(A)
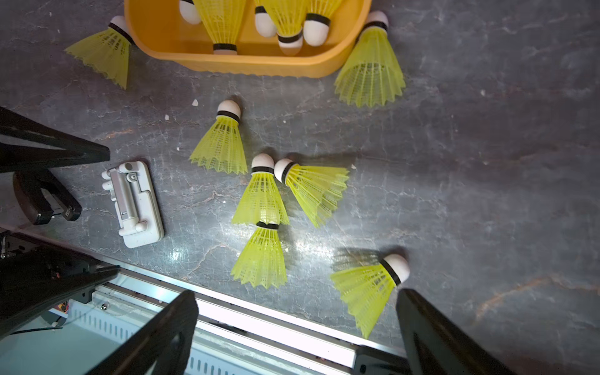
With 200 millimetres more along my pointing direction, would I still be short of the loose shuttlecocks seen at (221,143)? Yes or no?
no
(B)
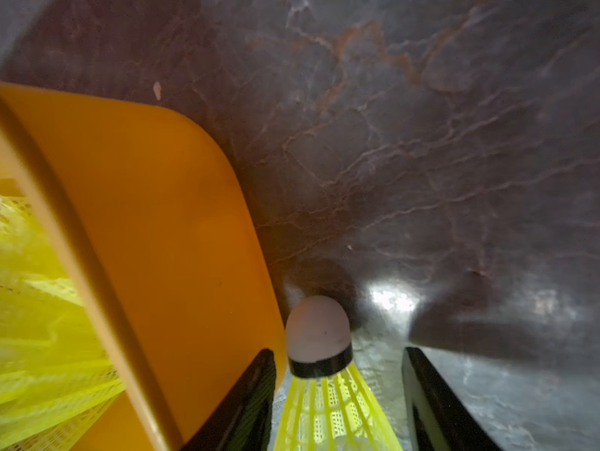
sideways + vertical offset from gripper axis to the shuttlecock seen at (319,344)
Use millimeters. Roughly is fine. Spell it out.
left: seven millimetres and up: nine millimetres
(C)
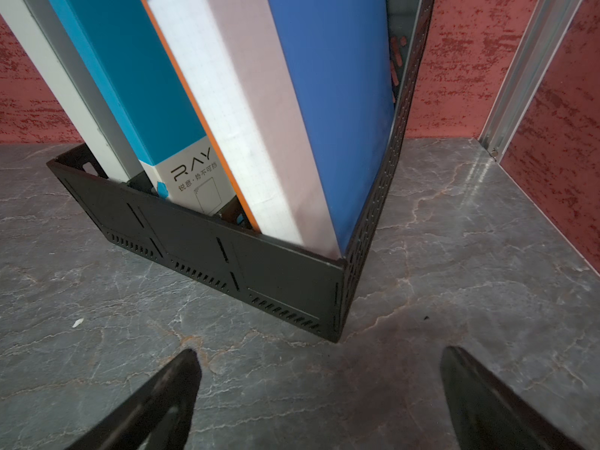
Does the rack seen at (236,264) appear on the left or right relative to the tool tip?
left
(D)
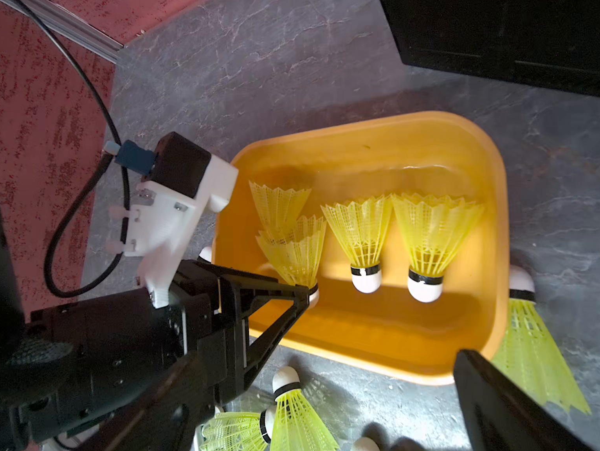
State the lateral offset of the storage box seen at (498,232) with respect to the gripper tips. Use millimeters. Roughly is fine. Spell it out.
right: ninety-seven millimetres
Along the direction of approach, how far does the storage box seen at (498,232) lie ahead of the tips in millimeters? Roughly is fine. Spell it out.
seventy millimetres
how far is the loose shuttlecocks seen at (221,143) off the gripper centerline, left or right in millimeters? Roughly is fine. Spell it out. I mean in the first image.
left: eighty-three millimetres
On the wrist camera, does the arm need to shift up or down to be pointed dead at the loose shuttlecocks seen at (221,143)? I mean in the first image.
up
